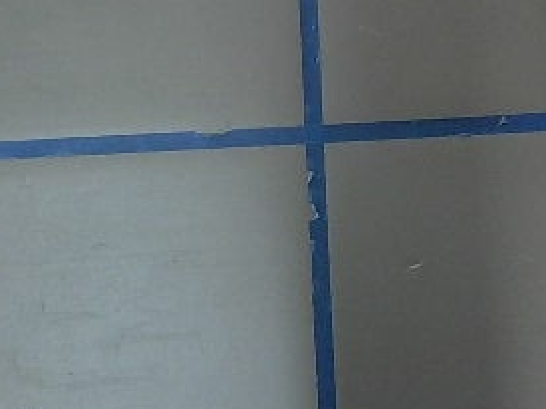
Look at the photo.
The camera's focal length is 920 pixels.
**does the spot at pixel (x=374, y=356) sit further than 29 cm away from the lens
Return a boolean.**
true

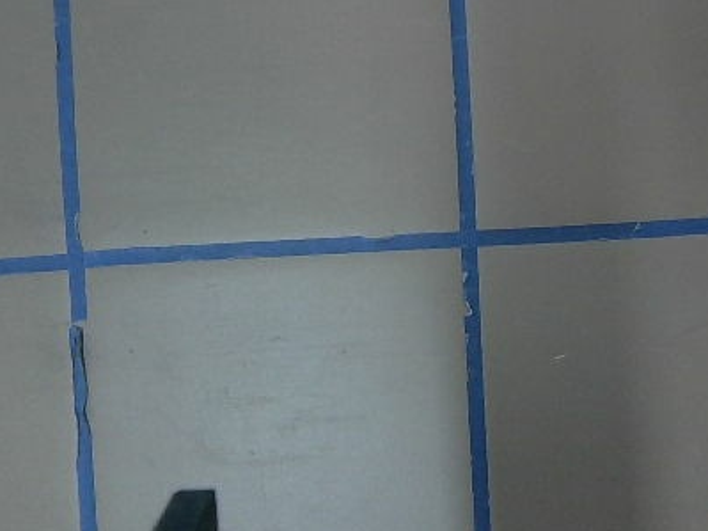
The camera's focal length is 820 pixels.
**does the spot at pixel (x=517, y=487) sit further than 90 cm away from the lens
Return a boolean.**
false

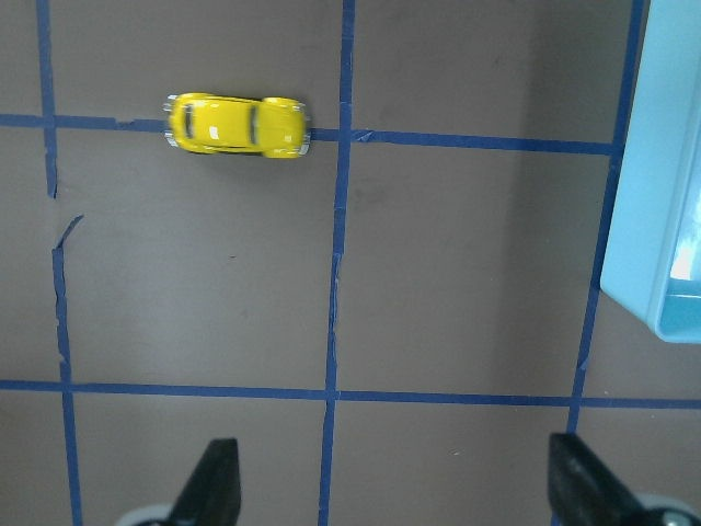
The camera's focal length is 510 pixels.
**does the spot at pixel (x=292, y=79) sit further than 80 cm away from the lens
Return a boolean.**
false

